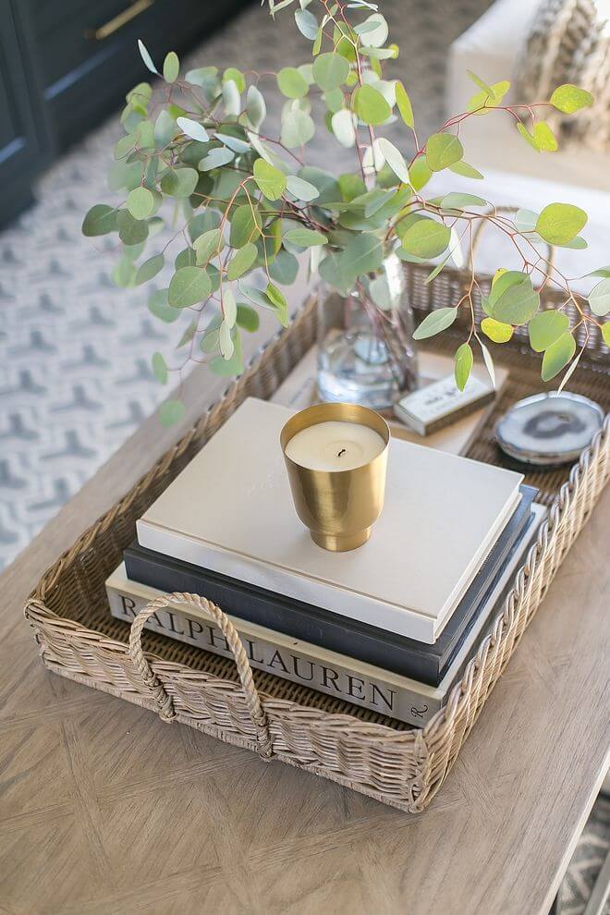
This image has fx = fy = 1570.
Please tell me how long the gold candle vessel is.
I'd say 0.12 meters.

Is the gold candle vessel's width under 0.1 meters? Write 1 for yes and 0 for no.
1

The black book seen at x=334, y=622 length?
It's 0.30 meters long.

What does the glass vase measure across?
About 0.10 meters, judging by the image.

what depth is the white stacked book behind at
Approximately 1.32 meters.

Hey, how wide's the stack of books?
0.24 meters or so.

